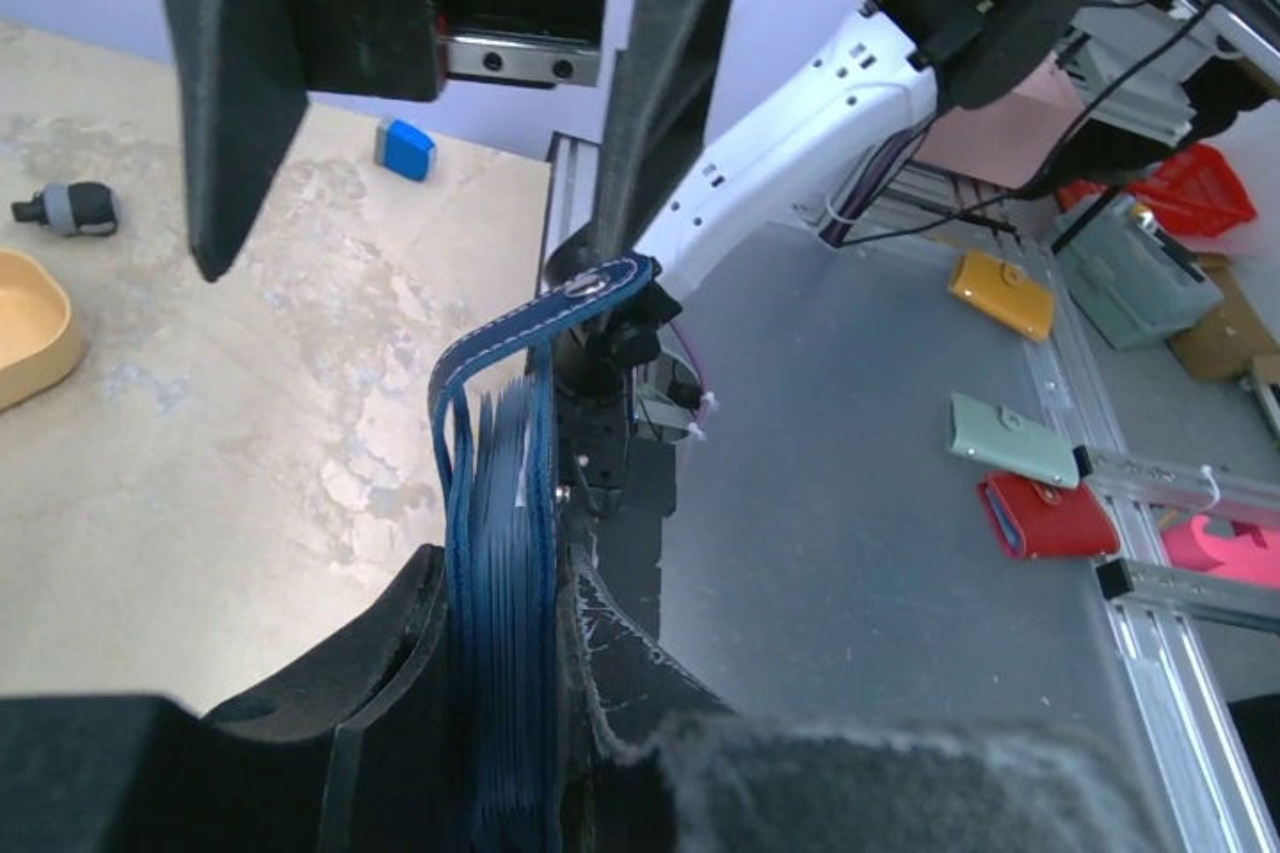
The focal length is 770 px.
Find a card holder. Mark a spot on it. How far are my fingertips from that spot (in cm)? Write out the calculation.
Where the fingertips would meet: pixel (509, 563), depth ≈ 14.8 cm
Card holder: pixel (1001, 439), depth ≈ 66.9 cm
Forward = object depth − fingertip depth = 66.9 − 14.8 = 52.1 cm
Right of the fingertips ≈ 40.6 cm
Down from the fingertips ≈ -2.0 cm
Distance = √(forward² + right² + down²) = √(52.1² + 40.6² + (-2.0)²) = 66.1 cm
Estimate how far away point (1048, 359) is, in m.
0.791
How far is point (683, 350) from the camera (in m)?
0.670
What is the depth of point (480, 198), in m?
0.714
